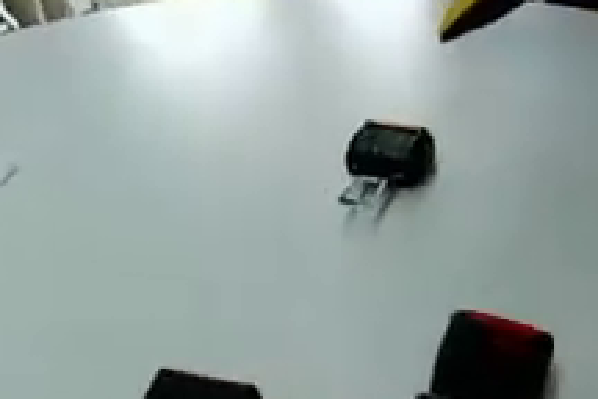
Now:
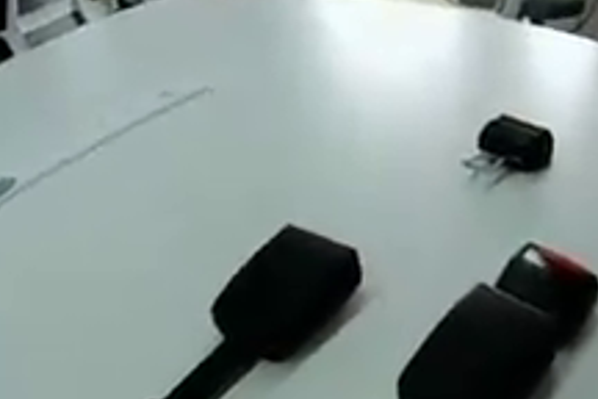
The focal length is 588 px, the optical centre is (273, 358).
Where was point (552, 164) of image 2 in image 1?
[438, 169]
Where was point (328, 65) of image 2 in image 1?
[145, 99]
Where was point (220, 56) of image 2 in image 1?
[24, 119]
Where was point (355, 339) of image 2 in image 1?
out of view
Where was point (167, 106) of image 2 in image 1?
out of view
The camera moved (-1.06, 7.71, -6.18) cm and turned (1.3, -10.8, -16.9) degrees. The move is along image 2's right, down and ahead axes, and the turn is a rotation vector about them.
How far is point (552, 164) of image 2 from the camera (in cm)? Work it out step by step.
In image 1: (438, 169)
Lens distortion: too large to triangulate
Estimated depth ~ 39.4 cm
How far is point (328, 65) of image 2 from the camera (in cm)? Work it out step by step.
In image 1: (145, 99)
Lens distortion: too large to triangulate
Estimated depth ~ 58.9 cm
